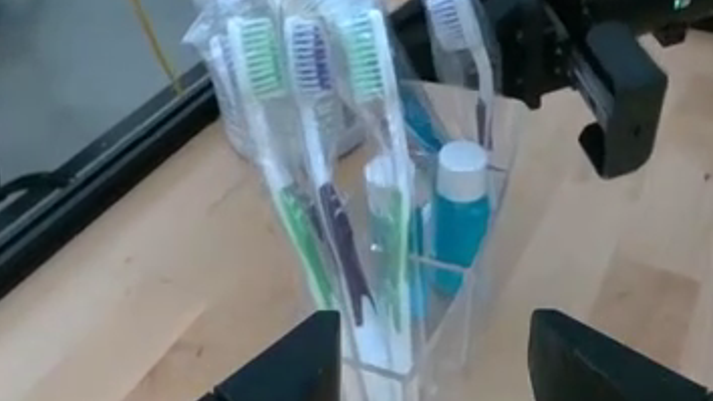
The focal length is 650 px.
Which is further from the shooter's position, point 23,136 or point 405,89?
point 23,136

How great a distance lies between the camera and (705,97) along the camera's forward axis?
471 mm

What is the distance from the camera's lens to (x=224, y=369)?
33.2 centimetres

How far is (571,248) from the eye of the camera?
374 mm

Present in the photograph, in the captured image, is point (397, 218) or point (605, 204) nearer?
point (397, 218)

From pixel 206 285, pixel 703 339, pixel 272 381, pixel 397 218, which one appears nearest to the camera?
pixel 272 381

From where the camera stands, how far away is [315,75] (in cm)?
23.8

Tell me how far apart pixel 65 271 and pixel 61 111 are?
1864 mm

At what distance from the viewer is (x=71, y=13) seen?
257.5 cm

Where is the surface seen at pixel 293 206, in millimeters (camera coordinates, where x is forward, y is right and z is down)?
(258, -25, 3)

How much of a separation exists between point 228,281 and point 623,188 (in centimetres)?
25.0

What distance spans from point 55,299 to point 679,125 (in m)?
0.42

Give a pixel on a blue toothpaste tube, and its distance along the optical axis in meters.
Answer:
[458, 210], 0.292 meters

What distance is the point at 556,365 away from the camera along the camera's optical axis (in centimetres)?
9.1

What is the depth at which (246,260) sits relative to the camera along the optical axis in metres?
0.39

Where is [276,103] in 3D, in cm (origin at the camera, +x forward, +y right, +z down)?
(24.6, -3.0, -3.6)

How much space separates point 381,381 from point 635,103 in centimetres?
15.0

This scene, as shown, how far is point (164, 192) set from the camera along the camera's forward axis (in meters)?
0.44
